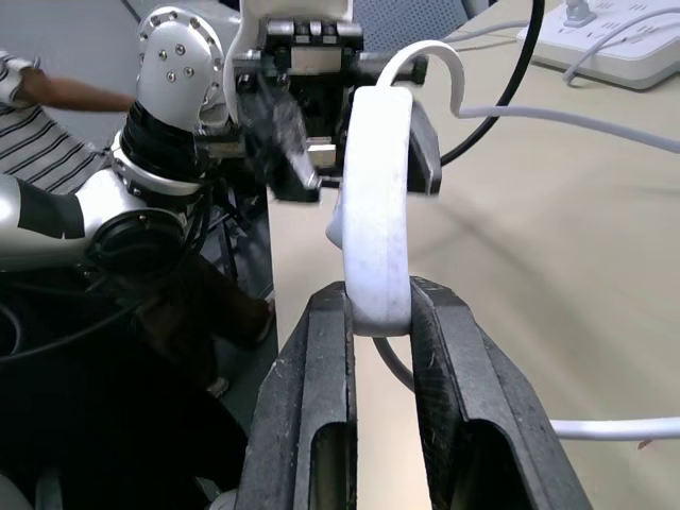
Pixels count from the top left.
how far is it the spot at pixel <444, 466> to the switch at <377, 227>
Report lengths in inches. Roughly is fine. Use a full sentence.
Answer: distance from the spot at pixel <444, 466> to the switch at <377, 227> is roughly 2 inches
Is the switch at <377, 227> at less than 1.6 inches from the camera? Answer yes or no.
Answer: no
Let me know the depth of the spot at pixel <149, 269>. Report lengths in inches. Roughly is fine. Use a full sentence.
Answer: In this image, the depth of the spot at pixel <149, 269> is roughly 13 inches.
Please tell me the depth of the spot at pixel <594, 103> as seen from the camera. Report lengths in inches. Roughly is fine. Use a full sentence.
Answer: The estimated depth of the spot at pixel <594, 103> from the camera is 14 inches.
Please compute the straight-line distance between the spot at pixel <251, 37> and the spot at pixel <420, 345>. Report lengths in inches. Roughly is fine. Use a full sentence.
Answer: The actual distance between the spot at pixel <251, 37> and the spot at pixel <420, 345> is close to 6 inches.
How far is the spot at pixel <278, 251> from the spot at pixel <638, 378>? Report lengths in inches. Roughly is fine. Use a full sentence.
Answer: The distance separating the spot at pixel <278, 251> and the spot at pixel <638, 378> is roughly 13 inches.
